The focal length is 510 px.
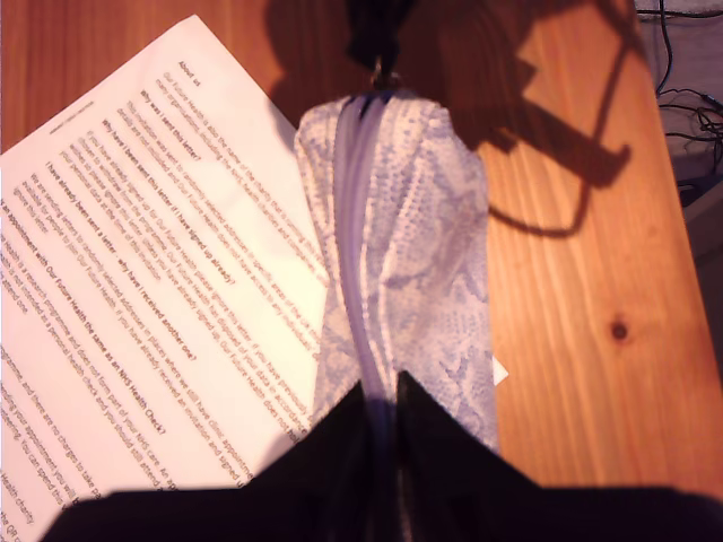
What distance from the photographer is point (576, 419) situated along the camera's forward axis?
19.4cm

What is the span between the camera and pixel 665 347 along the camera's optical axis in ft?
0.647

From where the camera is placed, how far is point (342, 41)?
0.747ft

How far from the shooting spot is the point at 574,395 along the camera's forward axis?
0.196 m

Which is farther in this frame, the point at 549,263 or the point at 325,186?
the point at 549,263

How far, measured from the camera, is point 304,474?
0.273 feet

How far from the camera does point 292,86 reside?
22.5 centimetres

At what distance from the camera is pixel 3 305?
213mm

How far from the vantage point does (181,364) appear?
0.205 meters

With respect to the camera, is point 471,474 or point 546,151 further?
point 546,151

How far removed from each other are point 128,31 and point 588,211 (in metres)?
0.218

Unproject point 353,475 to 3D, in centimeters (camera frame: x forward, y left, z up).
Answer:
(9.1, 0.3, -3.5)

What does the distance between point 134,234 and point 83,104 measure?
0.066m

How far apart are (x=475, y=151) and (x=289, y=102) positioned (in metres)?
0.083

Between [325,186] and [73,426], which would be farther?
[73,426]

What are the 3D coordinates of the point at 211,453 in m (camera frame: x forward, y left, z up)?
(0.198, 0.061, -0.068)

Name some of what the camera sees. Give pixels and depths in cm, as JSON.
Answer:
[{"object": "zipper", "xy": [356, 250], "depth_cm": 11.5}, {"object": "printed sheet", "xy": [137, 283], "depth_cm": 21.2}]

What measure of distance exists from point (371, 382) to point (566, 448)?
4.63 inches
